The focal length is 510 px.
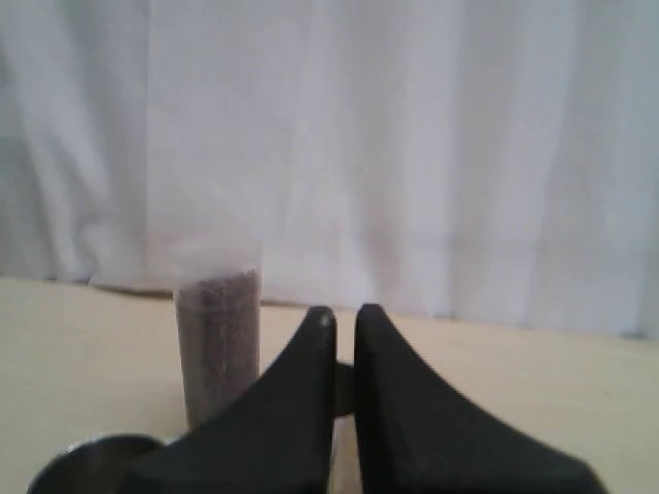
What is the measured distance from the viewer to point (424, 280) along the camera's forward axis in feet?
2.346

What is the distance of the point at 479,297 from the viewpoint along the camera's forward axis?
70.8 cm

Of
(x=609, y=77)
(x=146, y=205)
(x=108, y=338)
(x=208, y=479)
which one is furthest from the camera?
(x=146, y=205)

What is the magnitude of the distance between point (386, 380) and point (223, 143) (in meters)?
0.665

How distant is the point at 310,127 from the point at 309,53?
94 millimetres

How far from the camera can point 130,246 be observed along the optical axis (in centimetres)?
78.1

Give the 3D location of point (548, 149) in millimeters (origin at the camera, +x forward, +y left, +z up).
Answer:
(631, -271, 96)

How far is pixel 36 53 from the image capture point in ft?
2.360

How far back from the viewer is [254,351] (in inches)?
19.04

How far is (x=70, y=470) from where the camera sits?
33.3cm

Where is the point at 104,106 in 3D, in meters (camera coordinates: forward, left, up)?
(0.726, 0.318, 0.172)

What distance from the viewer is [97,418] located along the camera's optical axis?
508mm

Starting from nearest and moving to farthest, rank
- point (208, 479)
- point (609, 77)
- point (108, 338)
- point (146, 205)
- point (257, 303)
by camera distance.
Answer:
point (208, 479) → point (257, 303) → point (609, 77) → point (108, 338) → point (146, 205)

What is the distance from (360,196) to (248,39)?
0.824 feet

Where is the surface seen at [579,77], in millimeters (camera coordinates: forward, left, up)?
(599, -293, 176)

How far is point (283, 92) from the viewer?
2.213 ft

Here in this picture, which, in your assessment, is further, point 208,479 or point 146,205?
point 146,205

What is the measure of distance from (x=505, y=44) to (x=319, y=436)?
0.626m

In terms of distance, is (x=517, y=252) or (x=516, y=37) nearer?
(x=516, y=37)

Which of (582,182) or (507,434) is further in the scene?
(582,182)

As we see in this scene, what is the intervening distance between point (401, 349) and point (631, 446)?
1.673ft

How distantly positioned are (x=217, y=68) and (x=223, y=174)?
144 mm

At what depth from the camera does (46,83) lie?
0.731m
